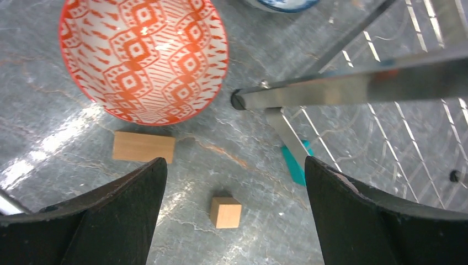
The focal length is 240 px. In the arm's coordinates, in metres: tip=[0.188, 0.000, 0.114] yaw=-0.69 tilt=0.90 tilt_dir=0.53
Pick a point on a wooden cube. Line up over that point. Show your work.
Wooden cube: at (226, 212)
Spot straight below the gripper: (194, 146)
Gap right in the picture ≈ 0.026 m
Gap up in the picture ≈ -0.066 m
Picture right, in the arm's axes = (cos(yaw), sin(yaw)) = (cos(-0.69), sin(-0.69)) = (0.771, -0.637)
Picture up, in the arm's axes = (-sin(yaw), cos(yaw)) = (0.637, 0.771)
Move = gap right * picture right + gap up * picture up = 0.026 * (0.771, -0.637) + (-0.066) * (0.637, 0.771) = (-0.022, -0.067) m
Target = tip + move = (0.188, 0.000) + (-0.022, -0.067) = (0.166, -0.067) m
Distance to move = sqrt((-0.022)^2 + (-0.067)^2) = 0.071 m
Lined up already (within 0.02 m)? 0.071 >= 0.02, so no
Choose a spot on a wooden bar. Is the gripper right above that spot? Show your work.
Wooden bar: at (143, 147)
Spot straight below the gripper: (194, 146)
Gap right in the picture ≈ -0.049 m
Gap up in the picture ≈ 0.005 m
Picture right, in the arm's axes = (cos(yaw), sin(yaw)) = (cos(-0.69), sin(-0.69)) = (0.771, -0.637)
Picture up, in the arm's axes = (-sin(yaw), cos(yaw)) = (0.637, 0.771)
Move = gap right * picture right + gap up * picture up = -0.049 * (0.771, -0.637) + 0.005 * (0.637, 0.771) = (-0.035, 0.035) m
Target = tip + move = (0.188, 0.000) + (-0.035, 0.035) = (0.153, 0.035) m
Distance to move = sqrt((-0.035)^2 + 0.035^2) = 0.049 m
Lined up (within 0.02 m)? 0.049 >= 0.02, so no
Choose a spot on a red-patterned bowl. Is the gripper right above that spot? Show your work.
Red-patterned bowl: at (143, 55)
Spot straight below the gripper: (194, 146)
Gap right in the picture ≈ -0.047 m
Gap up in the picture ≈ 0.087 m
Picture right, in the arm's axes = (cos(yaw), sin(yaw)) = (cos(-0.69), sin(-0.69)) = (0.771, -0.637)
Picture up, in the arm's axes = (-sin(yaw), cos(yaw)) = (0.637, 0.771)
Move = gap right * picture right + gap up * picture up = -0.047 * (0.771, -0.637) + 0.087 * (0.637, 0.771) = (0.019, 0.097) m
Target = tip + move = (0.188, 0.000) + (0.019, 0.097) = (0.207, 0.097) m
Distance to move = sqrt(0.019^2 + 0.097^2) = 0.099 m
Lined up (within 0.02 m)? 0.099 >= 0.02, so no
